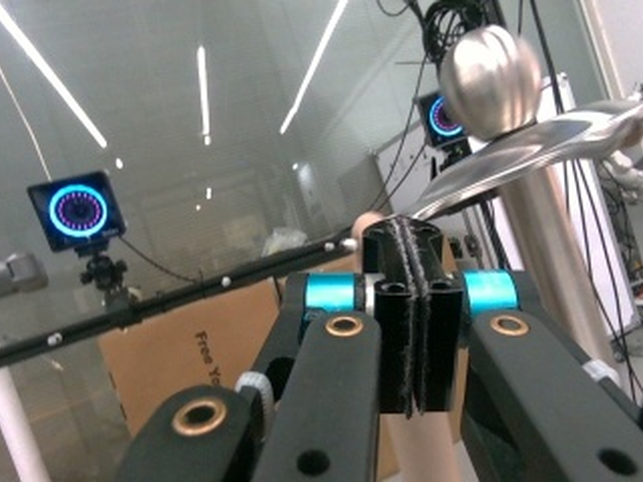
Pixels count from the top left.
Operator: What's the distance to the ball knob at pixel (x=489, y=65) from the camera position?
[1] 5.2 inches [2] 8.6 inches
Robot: 1
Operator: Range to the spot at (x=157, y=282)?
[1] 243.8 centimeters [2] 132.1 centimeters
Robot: 1
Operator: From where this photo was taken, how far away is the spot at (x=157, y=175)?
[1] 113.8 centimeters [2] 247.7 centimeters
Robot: 2
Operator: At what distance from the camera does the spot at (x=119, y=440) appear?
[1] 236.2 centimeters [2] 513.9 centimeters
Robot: 1
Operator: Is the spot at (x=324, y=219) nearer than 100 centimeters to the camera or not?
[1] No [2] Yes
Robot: 1
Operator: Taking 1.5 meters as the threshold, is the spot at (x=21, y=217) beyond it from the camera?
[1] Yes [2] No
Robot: 1
